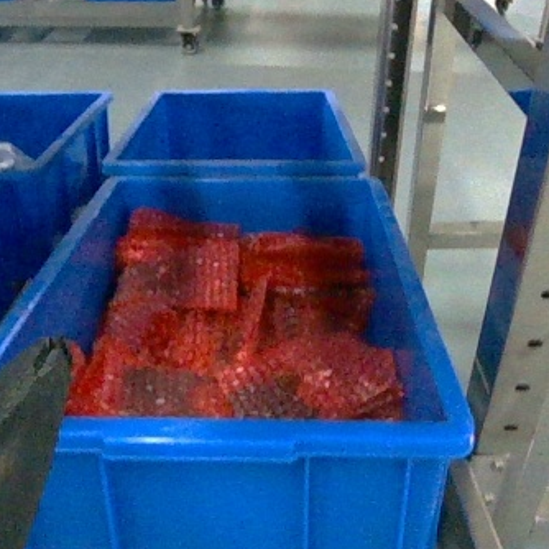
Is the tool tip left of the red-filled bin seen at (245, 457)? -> No
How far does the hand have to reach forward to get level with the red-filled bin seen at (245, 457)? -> 0.196 meters
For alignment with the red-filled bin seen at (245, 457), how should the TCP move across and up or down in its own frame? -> Left: 0.028 meters, down: 0.272 meters
